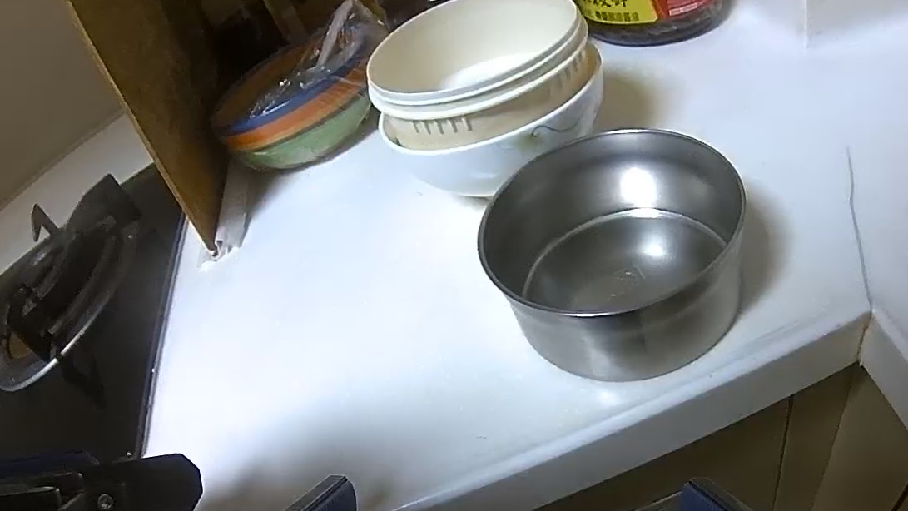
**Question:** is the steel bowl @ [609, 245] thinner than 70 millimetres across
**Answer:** no

